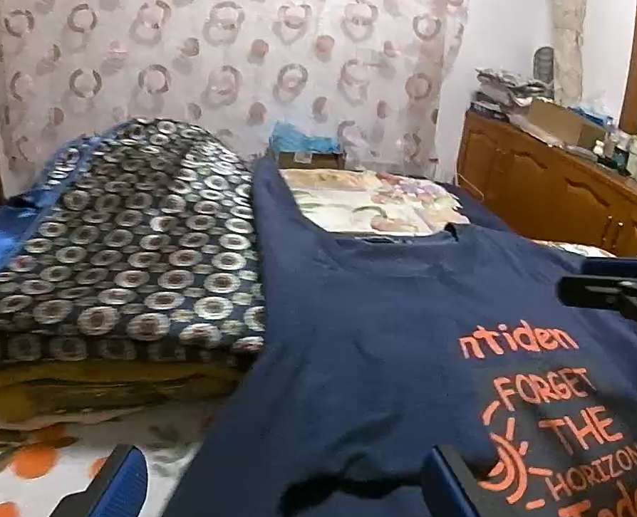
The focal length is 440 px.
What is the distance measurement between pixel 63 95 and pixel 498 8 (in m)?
2.12

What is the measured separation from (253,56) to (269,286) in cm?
186.1

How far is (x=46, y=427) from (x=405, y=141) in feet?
7.00

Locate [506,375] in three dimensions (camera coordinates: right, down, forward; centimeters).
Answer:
(11.8, 6.8, 25.0)

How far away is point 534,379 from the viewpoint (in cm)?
25.1

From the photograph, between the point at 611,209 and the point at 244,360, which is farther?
the point at 611,209

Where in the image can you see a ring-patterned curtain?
(224, 21)

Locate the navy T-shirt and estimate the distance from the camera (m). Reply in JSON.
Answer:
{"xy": [366, 348], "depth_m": 0.254}

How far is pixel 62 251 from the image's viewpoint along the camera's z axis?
8.28 inches

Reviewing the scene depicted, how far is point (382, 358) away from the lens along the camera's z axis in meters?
0.25

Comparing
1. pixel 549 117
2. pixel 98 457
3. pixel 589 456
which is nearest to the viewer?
pixel 98 457

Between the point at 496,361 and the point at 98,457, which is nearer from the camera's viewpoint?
the point at 98,457

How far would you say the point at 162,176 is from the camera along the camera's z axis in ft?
0.94

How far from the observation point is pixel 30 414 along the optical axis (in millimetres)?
169

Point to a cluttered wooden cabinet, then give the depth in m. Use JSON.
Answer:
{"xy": [566, 184], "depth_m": 1.540}

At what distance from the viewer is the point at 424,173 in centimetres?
221.1

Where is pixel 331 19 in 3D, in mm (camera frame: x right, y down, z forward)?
(79, -1099, 1795)

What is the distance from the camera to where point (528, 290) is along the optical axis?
35.1cm

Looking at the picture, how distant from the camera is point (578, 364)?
27.1 cm

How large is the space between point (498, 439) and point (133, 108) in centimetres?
195.1
